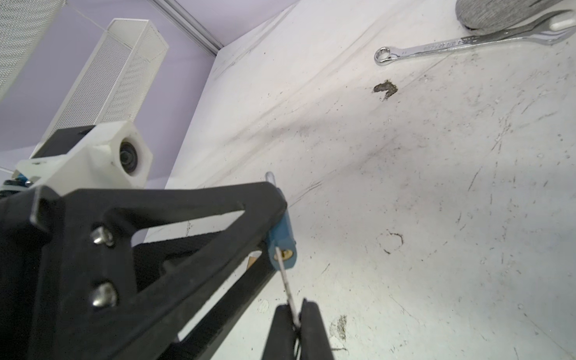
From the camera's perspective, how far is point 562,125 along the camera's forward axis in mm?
188

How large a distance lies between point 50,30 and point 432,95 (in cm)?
67.5

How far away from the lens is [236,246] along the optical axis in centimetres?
9.4

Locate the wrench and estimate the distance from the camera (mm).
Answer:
[471,42], 251 mm

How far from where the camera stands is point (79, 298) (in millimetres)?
75

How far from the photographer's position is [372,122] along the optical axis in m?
0.302

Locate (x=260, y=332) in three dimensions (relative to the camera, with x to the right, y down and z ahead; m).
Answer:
(-0.029, 0.158, 0.301)

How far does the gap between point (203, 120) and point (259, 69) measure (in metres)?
0.187

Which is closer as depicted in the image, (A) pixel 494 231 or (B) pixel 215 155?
(A) pixel 494 231

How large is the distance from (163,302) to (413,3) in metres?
0.402

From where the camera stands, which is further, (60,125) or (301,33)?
(60,125)

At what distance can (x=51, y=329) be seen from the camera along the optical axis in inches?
2.70

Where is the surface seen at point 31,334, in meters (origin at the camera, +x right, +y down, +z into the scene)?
(-0.063, 0.036, 0.068)

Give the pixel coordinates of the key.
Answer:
(284, 277)

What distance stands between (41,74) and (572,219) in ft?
2.487

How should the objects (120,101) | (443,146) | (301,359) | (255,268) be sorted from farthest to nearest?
(120,101) → (443,146) → (255,268) → (301,359)

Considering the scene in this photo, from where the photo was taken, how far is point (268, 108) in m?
0.458

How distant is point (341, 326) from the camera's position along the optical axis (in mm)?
245

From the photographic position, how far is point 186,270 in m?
0.085
